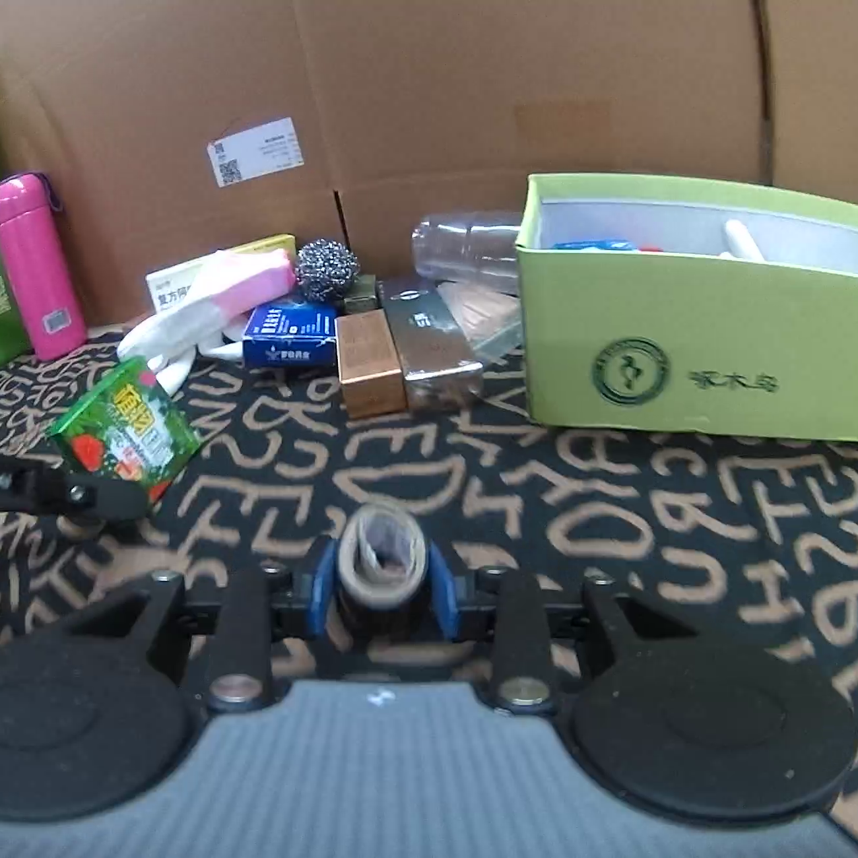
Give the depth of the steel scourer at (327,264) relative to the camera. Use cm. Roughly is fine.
about 33 cm
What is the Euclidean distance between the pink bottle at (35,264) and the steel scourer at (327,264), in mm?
about 314 mm
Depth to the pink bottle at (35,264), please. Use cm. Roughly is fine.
about 39 cm
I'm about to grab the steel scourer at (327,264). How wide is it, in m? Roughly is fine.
about 0.05 m
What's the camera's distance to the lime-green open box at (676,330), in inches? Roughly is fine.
about 7 in
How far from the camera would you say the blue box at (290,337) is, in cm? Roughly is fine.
about 29 cm
